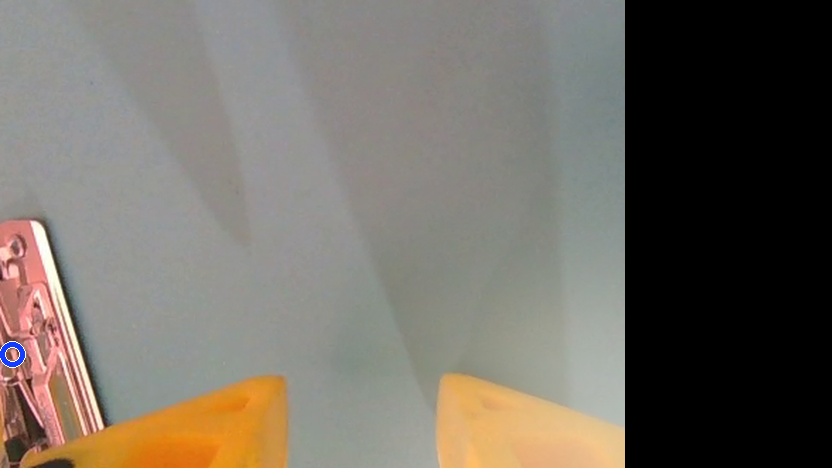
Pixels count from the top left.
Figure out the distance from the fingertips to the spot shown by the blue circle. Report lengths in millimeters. 92 mm
